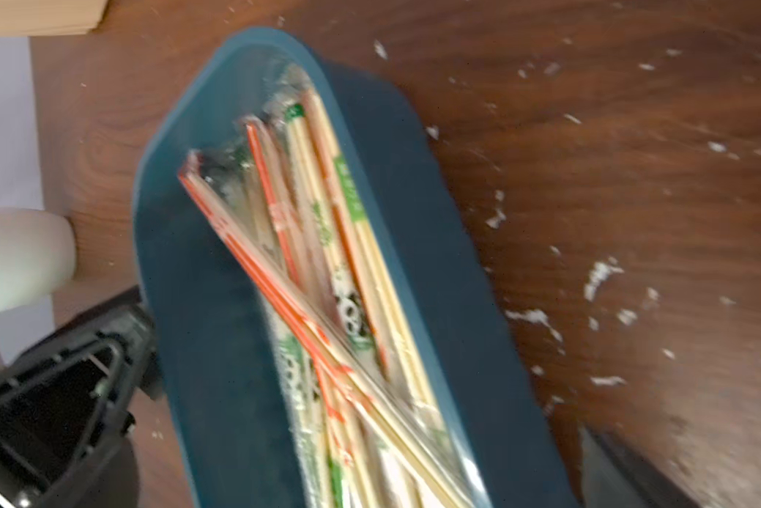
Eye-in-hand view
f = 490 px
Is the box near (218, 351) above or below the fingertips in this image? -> above
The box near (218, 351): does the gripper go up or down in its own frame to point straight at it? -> down
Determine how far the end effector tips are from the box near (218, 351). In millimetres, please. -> approx 168 millimetres
